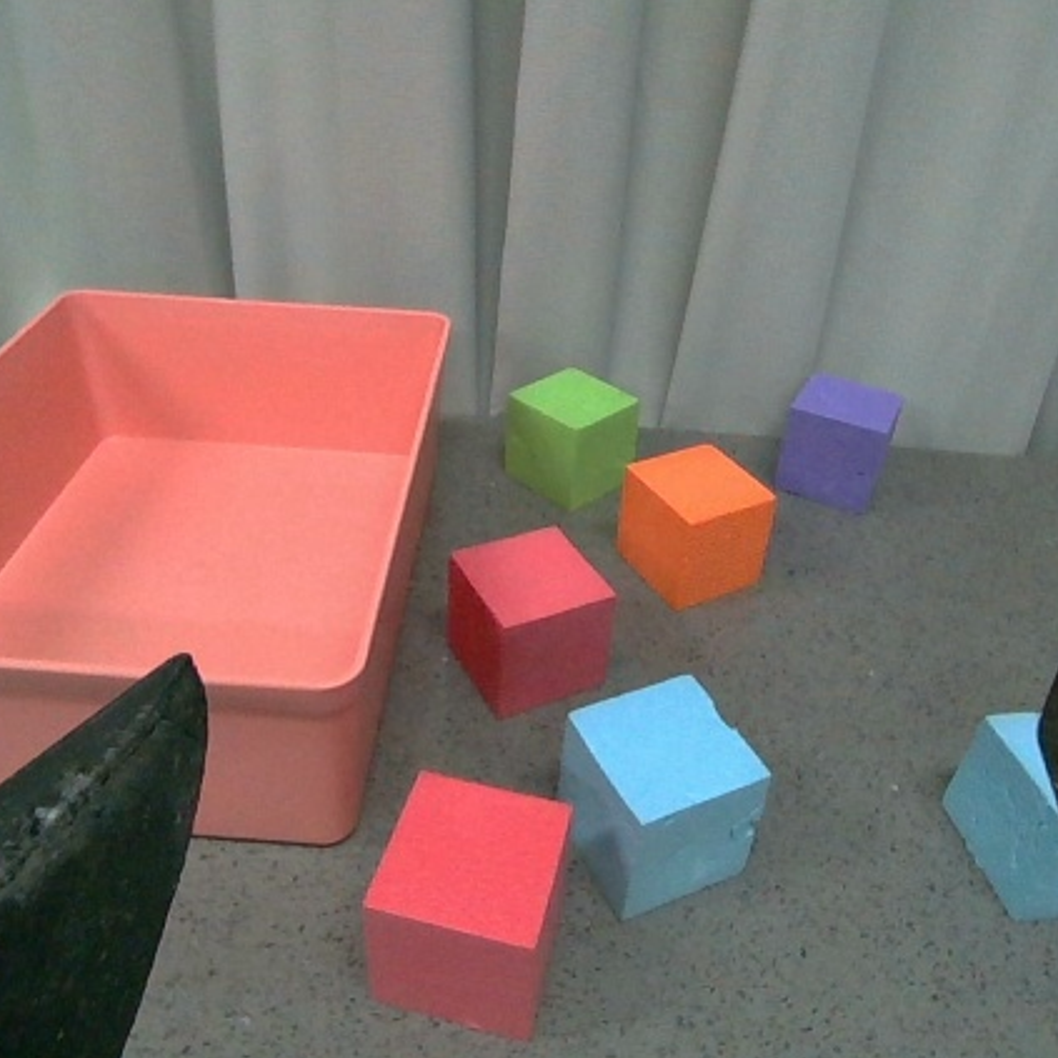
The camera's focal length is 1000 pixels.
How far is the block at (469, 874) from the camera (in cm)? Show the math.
True span ≈ 8.1 cm
Edges: (436, 1017), (491, 786)
Span in the image = √((491 − 436)² + (1017 − 786)²) = 237 px
Distance = focal length × true span ÷ span in the image = 1000 × 8.1 ÷ 237 = 34.2 cm
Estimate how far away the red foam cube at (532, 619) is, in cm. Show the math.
True span ≈ 8.1 cm
Edges: (507, 539), (558, 699)
Span in the image = √((558 − 507)² + (699 − 539)²) = 168 px
Distance = focal length × true span ÷ span in the image = 1000 × 8.1 ÷ 168 = 48.2 cm
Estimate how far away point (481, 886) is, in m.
0.33
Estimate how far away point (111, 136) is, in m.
0.62
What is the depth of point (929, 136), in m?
0.61
